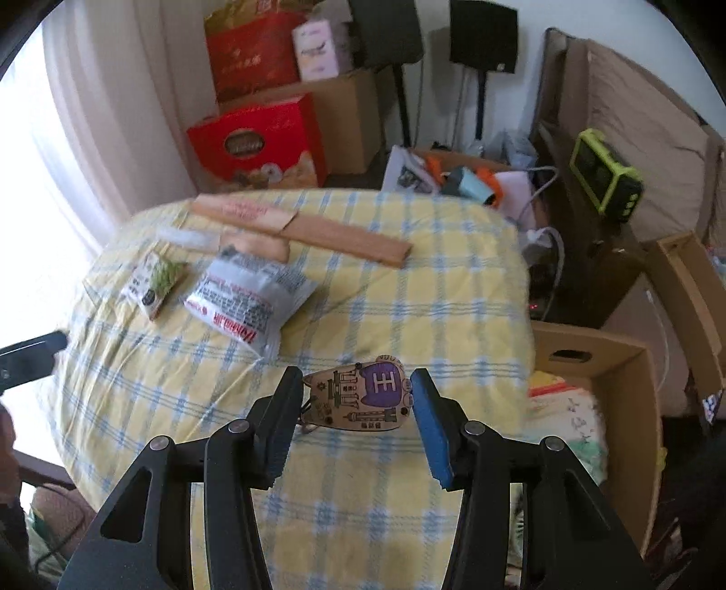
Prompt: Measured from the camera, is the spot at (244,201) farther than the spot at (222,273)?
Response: yes

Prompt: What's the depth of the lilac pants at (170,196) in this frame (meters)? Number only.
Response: lilac pants not found

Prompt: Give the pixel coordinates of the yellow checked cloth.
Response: (409,291)

